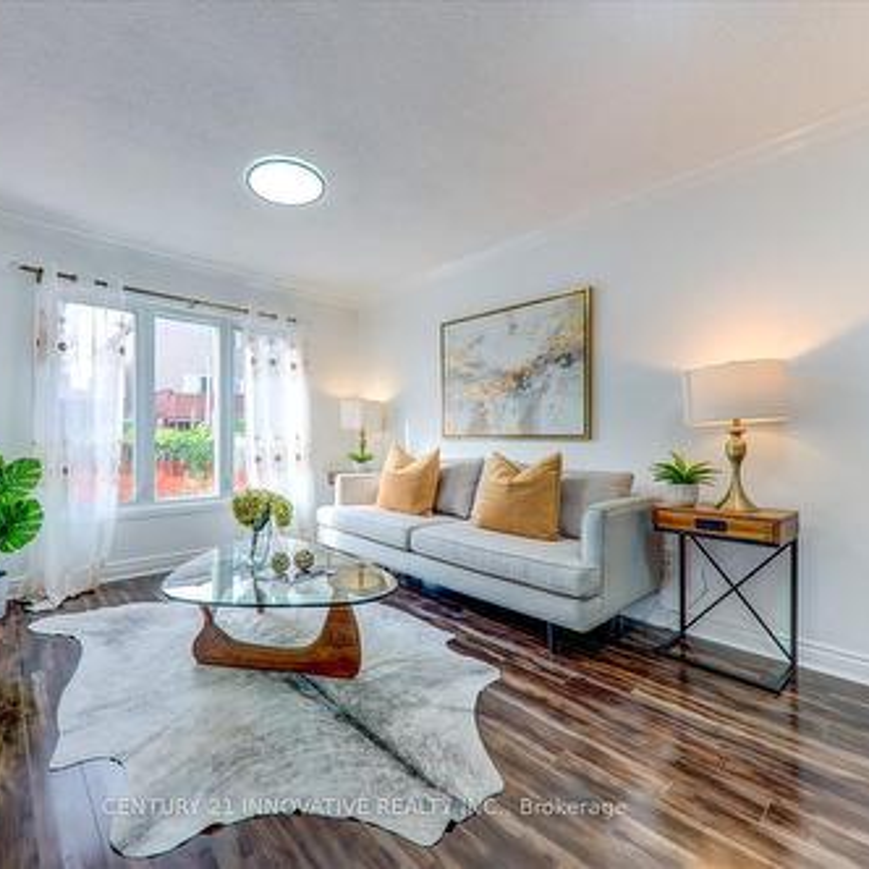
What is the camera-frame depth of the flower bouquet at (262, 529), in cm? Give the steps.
Opposite edges: (258, 488), (258, 564)
Physical size across the view ≈ 37.1 cm
Apparent size = 564 - 488 = 76 px
Focal length ≈ 510 px
Distance = focal length * physical size / apparent size = 510 * 37.1 / 76 = 249.0 cm
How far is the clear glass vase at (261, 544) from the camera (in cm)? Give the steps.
Opposite edges: (271, 521), (253, 570)
Physical size across the view ≈ 26.9 cm
Apparent size = sqrt((271 - 253)^2 + (570 - 521)^2) = 52 px
Distance = focal length * physical size / apparent size = 510 * 26.9 / 52 = 263.8 cm
